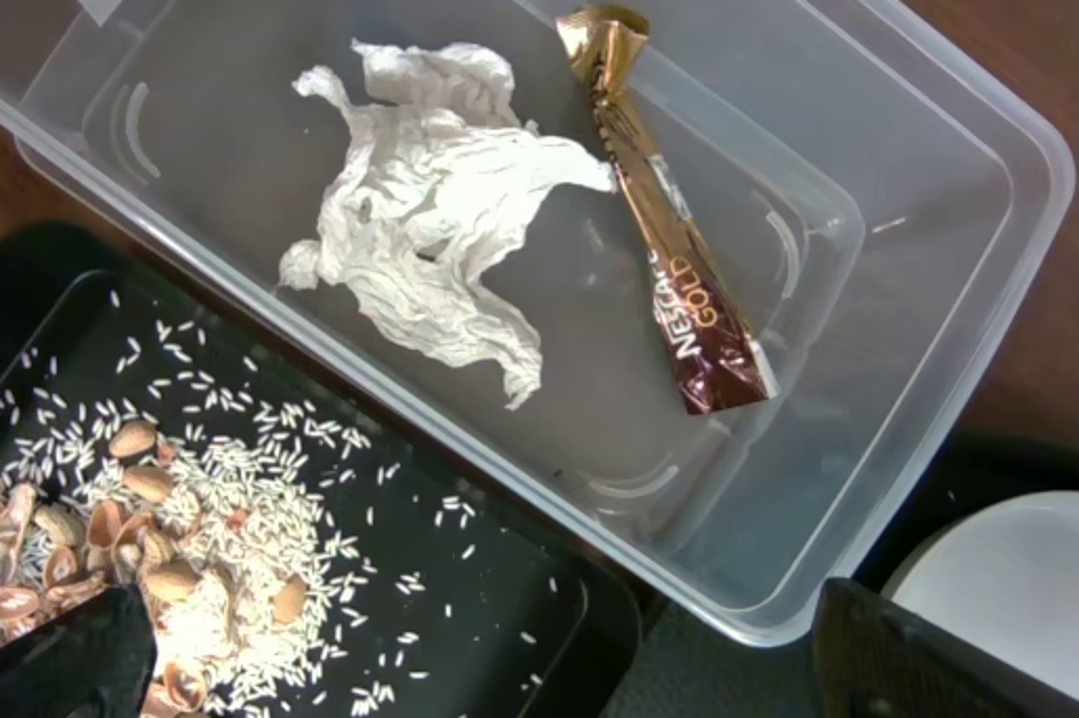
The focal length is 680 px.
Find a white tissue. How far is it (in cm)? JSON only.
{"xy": [451, 174], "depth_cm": 24.2}
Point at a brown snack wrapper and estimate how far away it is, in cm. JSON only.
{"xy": [721, 369], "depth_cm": 27.1}
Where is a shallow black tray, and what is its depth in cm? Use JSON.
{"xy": [32, 306], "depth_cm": 26.5}
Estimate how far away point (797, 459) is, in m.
0.25
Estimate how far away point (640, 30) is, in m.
0.26
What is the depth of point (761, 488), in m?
0.26
